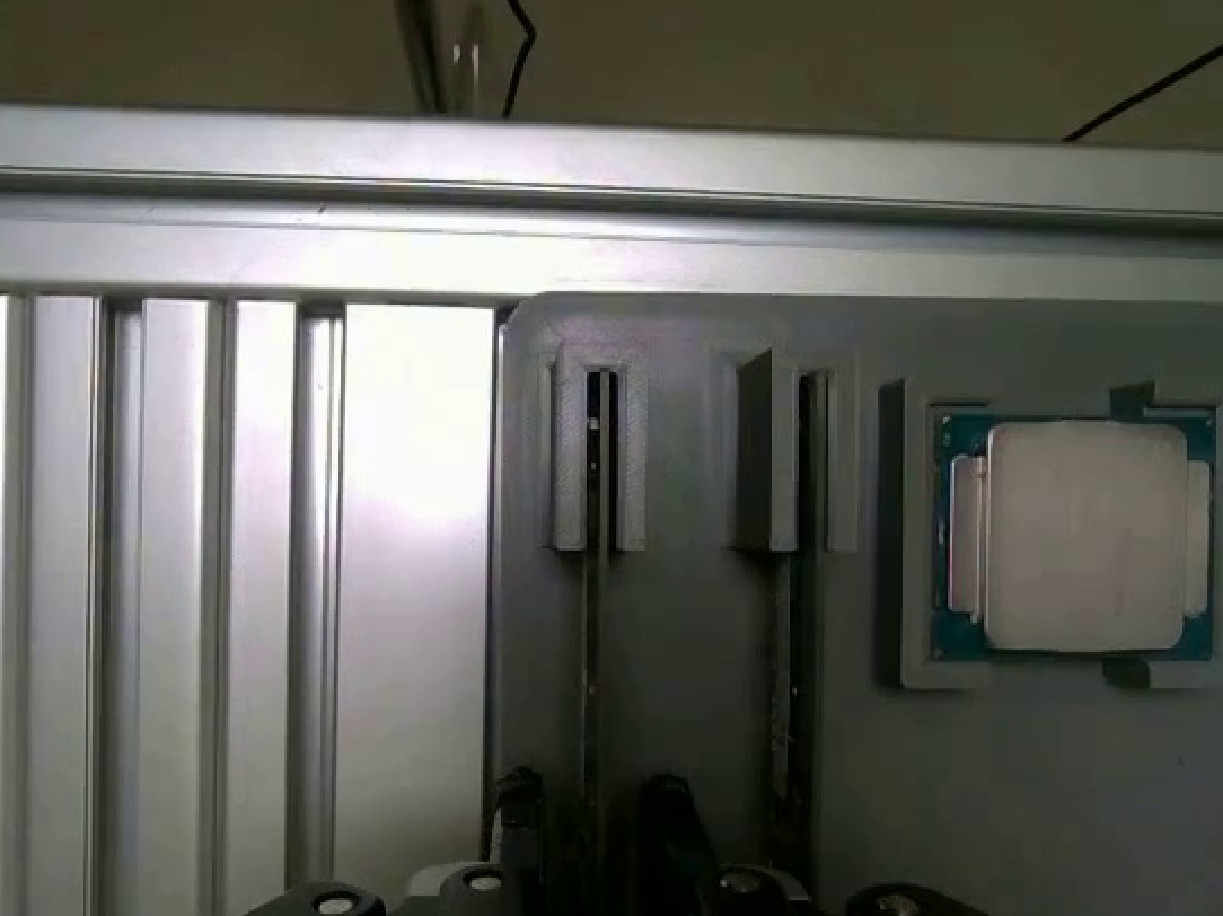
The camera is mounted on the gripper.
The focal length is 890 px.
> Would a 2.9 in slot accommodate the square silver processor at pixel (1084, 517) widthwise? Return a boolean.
true
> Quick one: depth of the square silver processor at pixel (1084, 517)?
Depth: 0.158 m.
